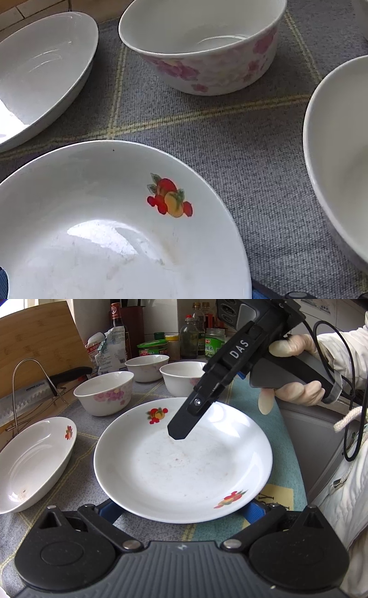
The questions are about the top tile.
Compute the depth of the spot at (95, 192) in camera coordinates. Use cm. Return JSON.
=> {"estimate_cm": 16.3}
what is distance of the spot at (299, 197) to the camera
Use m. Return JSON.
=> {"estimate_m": 0.166}
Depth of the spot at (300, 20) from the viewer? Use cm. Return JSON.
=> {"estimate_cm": 25.0}
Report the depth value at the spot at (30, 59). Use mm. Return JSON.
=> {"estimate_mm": 316}
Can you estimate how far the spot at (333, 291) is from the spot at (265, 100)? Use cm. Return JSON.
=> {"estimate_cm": 12.0}
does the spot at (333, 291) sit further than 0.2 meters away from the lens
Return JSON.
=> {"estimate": false}
